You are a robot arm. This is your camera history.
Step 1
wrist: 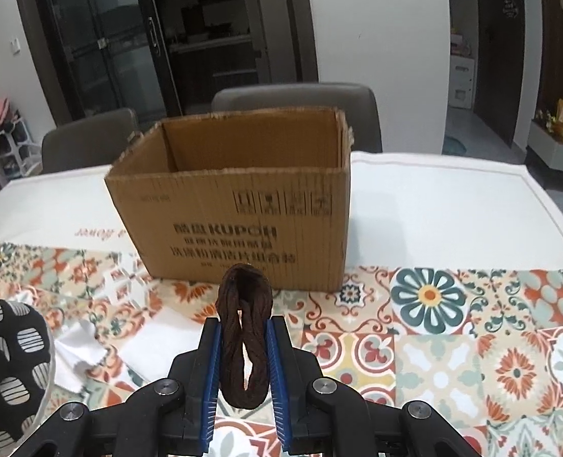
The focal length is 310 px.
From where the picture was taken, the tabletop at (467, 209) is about 42.3cm away.
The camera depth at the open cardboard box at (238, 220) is 27.6cm.
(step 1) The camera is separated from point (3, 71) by 123.6cm.
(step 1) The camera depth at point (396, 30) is 104.4cm.
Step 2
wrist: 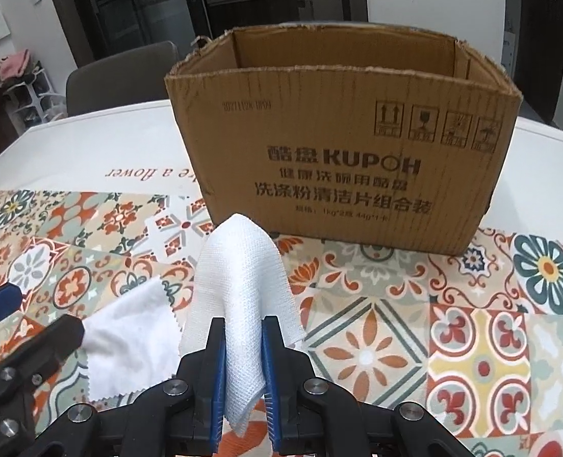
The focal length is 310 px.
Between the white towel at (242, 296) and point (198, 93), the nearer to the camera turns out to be the white towel at (242, 296).
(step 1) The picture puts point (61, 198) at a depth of 58.4cm.
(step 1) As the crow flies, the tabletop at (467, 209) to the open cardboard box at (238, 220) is 35.9cm.
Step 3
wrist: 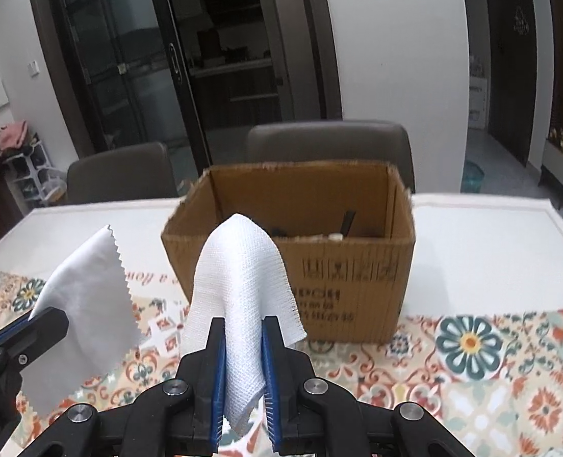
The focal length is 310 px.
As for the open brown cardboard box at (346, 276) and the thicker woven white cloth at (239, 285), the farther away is the open brown cardboard box.
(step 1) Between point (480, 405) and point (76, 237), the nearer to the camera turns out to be point (480, 405).
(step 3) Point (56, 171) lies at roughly 159.5cm from the camera.
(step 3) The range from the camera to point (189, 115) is 150.0cm.
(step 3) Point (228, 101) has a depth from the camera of 324.6cm.
